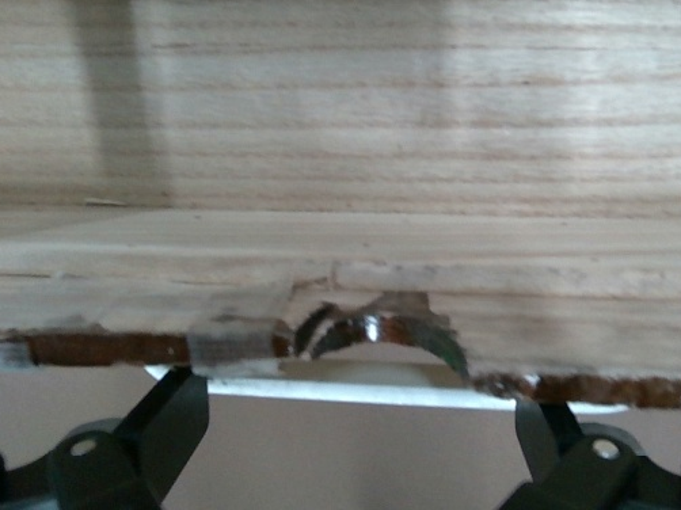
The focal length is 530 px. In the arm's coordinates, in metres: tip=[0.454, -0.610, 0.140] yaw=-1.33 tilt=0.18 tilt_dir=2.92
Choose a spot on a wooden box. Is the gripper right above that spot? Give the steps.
Wooden box: at (479, 113)
Spot straight below the gripper: (361, 389)
Offset right in the picture: about 0.037 m
Offset up in the picture: about 0.083 m
Picture right, in the arm's axes = (cos(yaw), sin(yaw)) = (cos(-1.33), sin(-1.33)) = (0.238, -0.971)
Picture up, in the arm's axes = (-sin(yaw), cos(yaw)) = (0.971, 0.238)
Move = offset right * picture right + offset up * picture up = 0.037 * (0.238, -0.971) + 0.083 * (0.971, 0.238) = (0.089, -0.016) m
New position = tip + move = (0.454, -0.610) + (0.089, -0.016) = (0.543, -0.626) m
Length of the move = sqrt(0.089^2 + (-0.016)^2) = 0.090 m
Lined up (within 0.02 m)? 0.090 >= 0.02, so no
